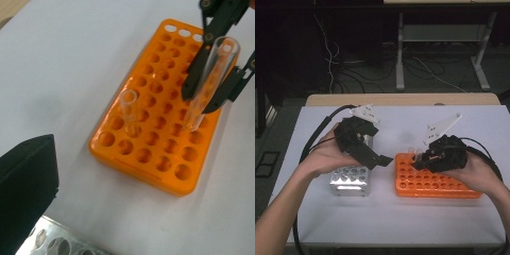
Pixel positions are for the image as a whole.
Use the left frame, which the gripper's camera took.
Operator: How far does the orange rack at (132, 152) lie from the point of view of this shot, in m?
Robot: Approximately 0.25 m.
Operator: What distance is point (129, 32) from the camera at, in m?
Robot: The camera is 0.40 m from point (129, 32).
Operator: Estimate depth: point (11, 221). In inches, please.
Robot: It's about 3 in away.
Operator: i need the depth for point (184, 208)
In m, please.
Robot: The depth is 0.27 m.
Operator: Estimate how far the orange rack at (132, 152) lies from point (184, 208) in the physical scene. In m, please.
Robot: approx 0.10 m
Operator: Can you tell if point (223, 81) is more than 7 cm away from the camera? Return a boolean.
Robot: True
